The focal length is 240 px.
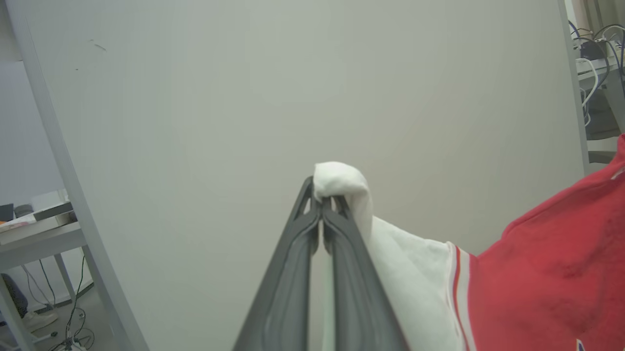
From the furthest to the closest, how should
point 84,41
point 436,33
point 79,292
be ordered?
point 79,292 → point 436,33 → point 84,41

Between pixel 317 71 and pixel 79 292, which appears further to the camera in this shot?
pixel 79 292

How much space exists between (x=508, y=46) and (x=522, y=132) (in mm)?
202

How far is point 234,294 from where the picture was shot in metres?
0.449

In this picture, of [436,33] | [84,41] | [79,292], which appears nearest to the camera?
[84,41]

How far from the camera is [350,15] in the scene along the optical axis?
0.453 meters

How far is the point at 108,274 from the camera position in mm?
407

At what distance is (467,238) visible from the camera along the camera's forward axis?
0.531 meters

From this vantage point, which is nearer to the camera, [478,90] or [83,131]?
[83,131]

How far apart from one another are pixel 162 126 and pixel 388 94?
0.426m

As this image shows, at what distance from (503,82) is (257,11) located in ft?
1.812

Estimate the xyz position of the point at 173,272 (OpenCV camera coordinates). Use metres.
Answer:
(-0.250, 0.192, 0.427)

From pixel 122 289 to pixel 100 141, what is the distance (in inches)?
10.47

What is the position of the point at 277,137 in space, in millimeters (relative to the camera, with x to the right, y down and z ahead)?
(-62, -56, 444)

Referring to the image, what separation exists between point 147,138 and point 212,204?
0.515ft

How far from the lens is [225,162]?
43.0 centimetres

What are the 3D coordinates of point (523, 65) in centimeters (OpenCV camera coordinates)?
(49.8, -24.1, 53.4)

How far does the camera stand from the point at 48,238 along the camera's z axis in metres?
0.461

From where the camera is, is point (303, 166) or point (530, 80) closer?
point (303, 166)

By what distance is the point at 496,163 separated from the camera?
0.534 m

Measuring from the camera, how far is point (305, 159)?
0.455 m

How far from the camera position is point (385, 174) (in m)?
0.487

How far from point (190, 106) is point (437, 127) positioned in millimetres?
489
